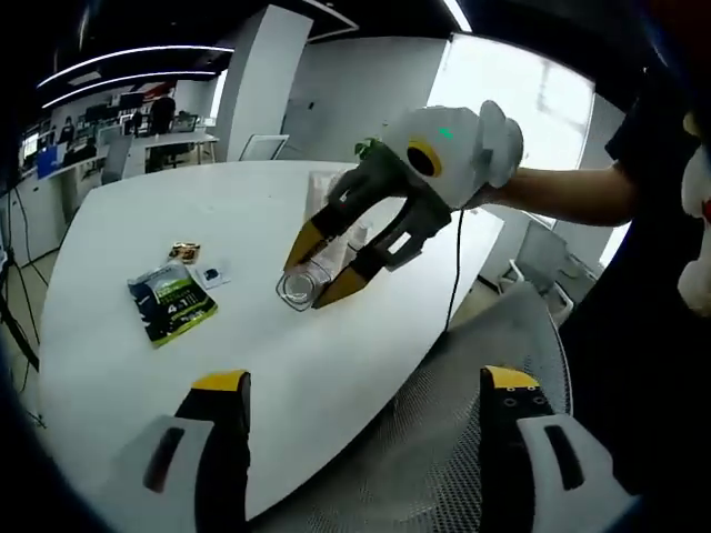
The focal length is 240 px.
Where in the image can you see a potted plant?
(364, 148)

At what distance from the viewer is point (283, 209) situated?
632mm

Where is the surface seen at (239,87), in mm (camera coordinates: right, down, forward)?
(-1404, -2067, 1855)

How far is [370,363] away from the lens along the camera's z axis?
0.958 ft

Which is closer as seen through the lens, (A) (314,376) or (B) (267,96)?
(A) (314,376)

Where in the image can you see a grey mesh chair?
(444, 444)

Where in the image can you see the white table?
[122, 376]

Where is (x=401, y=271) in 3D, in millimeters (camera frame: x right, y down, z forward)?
(91, 13, 513)

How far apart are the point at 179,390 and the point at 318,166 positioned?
136.2 cm

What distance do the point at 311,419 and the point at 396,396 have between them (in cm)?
11.3

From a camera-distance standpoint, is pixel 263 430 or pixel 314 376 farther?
pixel 314 376

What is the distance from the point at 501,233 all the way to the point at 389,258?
2482 mm

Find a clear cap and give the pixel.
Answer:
[299, 290]

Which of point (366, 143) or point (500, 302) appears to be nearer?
point (500, 302)

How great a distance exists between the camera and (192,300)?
27.9cm

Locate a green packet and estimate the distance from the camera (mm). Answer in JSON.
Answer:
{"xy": [170, 303], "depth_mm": 256}

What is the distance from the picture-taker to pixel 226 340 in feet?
0.831

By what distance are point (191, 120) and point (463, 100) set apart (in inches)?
149.09

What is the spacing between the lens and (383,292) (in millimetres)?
432

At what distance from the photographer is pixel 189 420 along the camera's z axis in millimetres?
52

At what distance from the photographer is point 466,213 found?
1.318 metres

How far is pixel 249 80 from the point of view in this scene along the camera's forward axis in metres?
1.876

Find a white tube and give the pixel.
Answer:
[322,192]
